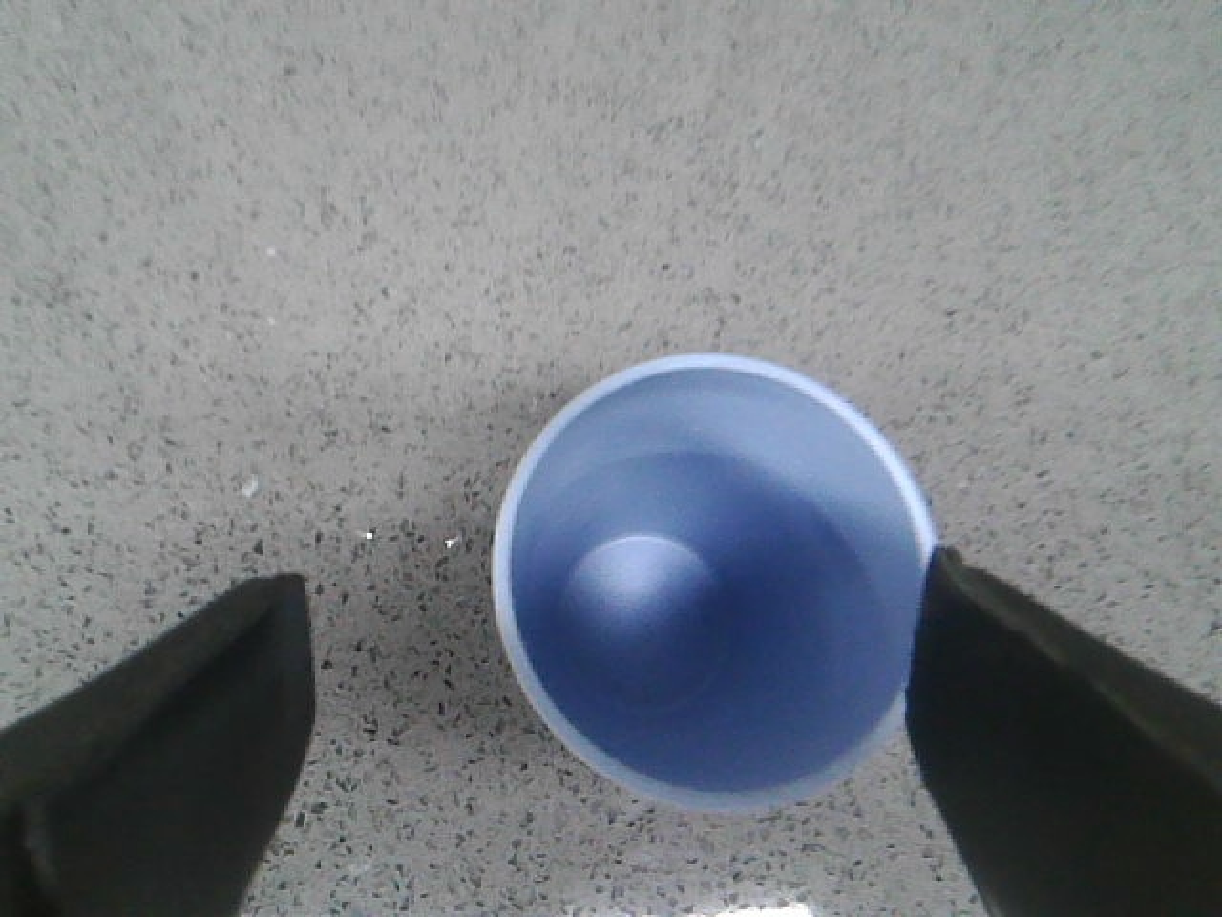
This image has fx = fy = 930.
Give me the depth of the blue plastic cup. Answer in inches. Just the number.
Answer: 10.5
